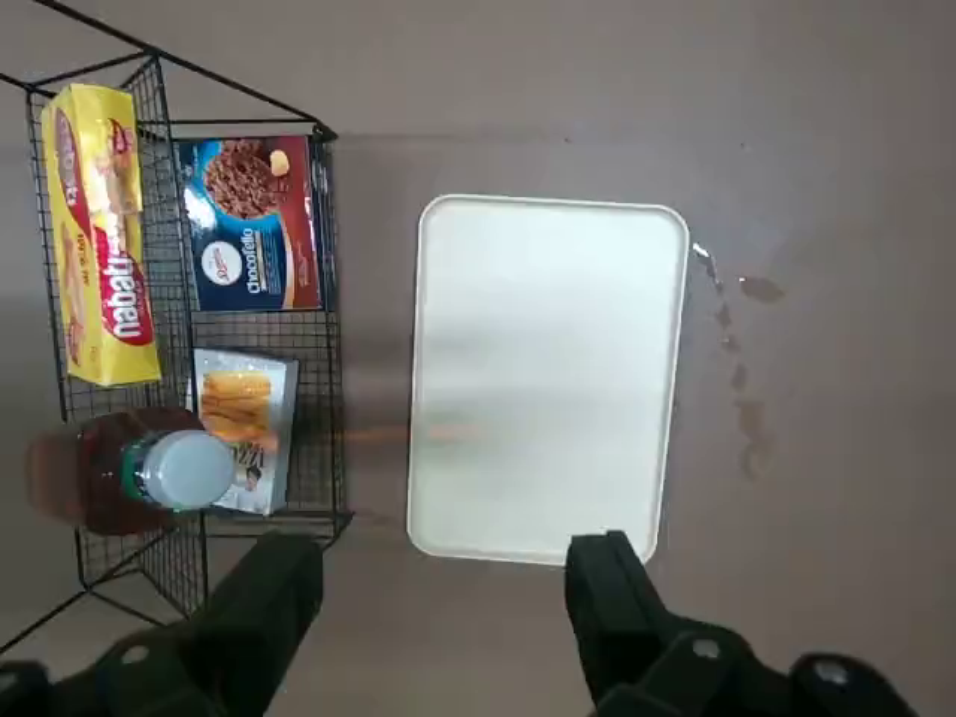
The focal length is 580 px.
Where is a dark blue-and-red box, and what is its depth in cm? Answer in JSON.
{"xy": [256, 223], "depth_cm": 53.0}
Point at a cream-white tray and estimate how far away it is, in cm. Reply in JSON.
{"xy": [544, 372], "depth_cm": 60.0}
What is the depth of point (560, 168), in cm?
57.2
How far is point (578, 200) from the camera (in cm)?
57.3
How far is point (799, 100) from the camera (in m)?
0.554
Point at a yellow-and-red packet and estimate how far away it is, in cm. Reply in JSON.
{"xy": [103, 239], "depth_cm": 37.7}
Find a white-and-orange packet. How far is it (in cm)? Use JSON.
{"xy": [245, 426], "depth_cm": 57.0}
